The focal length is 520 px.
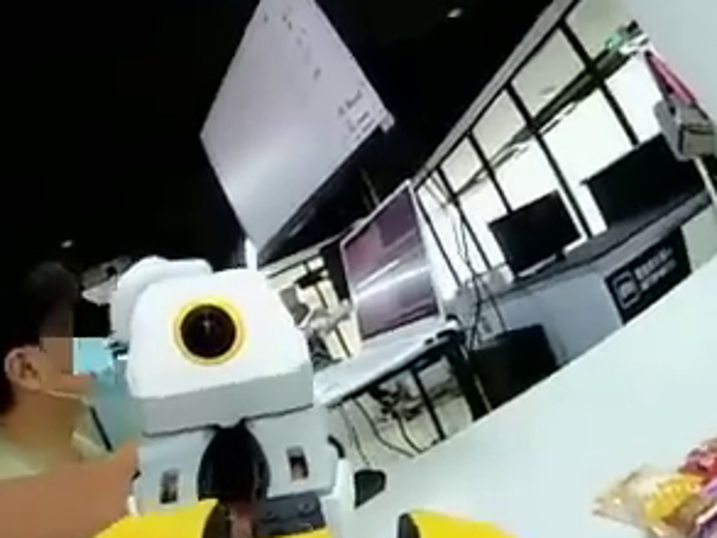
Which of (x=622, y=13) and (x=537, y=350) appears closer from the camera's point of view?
(x=537, y=350)

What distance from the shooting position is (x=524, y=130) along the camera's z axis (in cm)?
444.7

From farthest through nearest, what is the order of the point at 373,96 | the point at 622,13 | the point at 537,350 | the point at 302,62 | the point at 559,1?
the point at 559,1
the point at 622,13
the point at 537,350
the point at 302,62
the point at 373,96

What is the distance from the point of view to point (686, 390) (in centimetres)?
41.2

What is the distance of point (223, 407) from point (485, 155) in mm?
5214

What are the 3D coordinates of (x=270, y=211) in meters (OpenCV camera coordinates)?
(-0.184, -0.122, 1.074)

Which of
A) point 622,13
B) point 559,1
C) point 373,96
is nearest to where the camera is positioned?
point 373,96

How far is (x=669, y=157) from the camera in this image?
2870 mm

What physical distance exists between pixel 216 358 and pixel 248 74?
880 millimetres

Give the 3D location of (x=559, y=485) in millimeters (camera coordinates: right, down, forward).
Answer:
(171, 178, 382)

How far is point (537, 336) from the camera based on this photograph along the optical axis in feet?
8.410

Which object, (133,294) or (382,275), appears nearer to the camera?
(133,294)

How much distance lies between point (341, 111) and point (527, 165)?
4.231 m

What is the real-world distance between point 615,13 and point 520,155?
1809 mm

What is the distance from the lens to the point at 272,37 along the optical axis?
84.0cm

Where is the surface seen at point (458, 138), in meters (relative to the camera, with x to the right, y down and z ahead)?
(1.069, -1.367, 5.236)

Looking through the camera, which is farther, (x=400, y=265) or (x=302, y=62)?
(x=400, y=265)

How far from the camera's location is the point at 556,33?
3.634m

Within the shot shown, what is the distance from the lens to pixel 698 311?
61.2 cm

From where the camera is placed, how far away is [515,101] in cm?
438.5

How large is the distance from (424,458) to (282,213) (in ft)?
1.937

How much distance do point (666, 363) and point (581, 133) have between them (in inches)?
153.07

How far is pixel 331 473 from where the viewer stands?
181 mm
